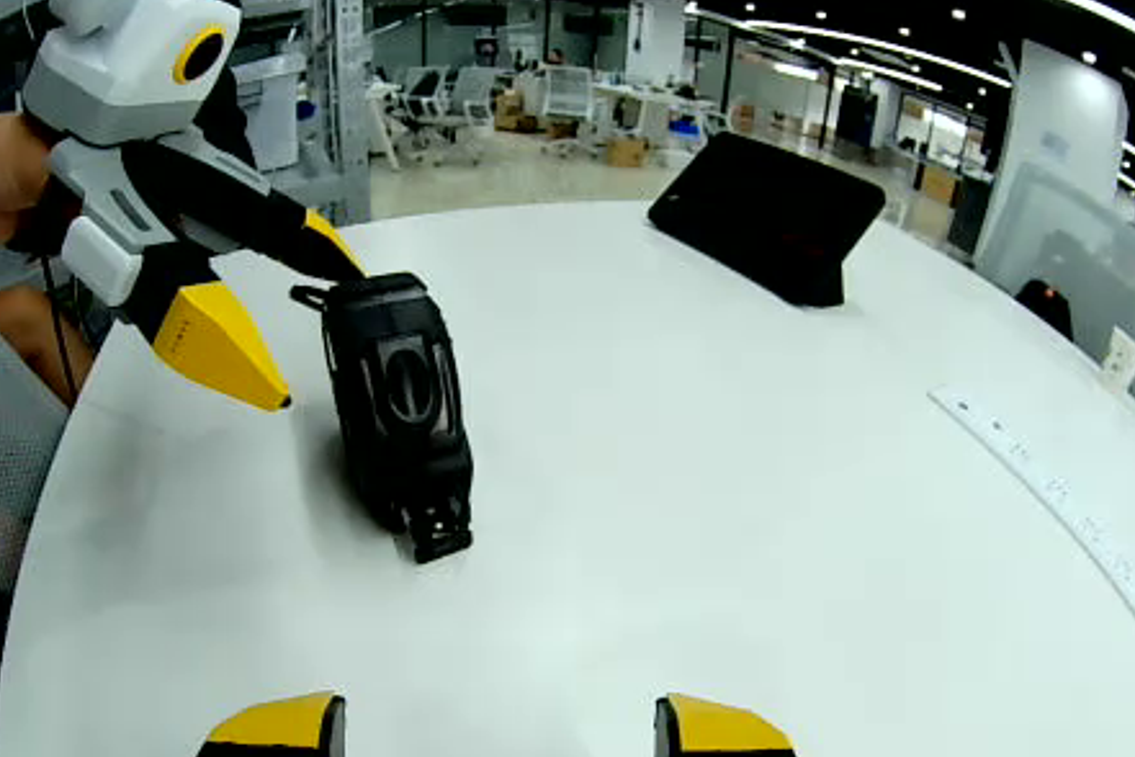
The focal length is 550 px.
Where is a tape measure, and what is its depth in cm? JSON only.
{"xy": [397, 405], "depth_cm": 19.8}
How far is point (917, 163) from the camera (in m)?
3.800
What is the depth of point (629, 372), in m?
0.317
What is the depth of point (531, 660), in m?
0.177
